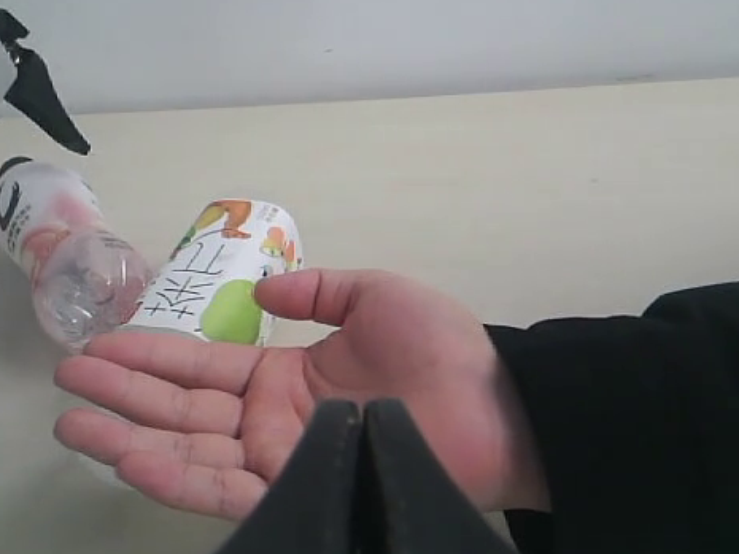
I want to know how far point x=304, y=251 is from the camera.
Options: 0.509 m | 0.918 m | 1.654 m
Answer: 0.509 m
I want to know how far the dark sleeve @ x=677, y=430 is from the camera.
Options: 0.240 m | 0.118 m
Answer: 0.240 m
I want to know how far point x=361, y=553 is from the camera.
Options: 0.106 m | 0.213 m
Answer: 0.106 m
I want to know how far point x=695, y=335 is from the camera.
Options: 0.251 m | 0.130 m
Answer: 0.251 m
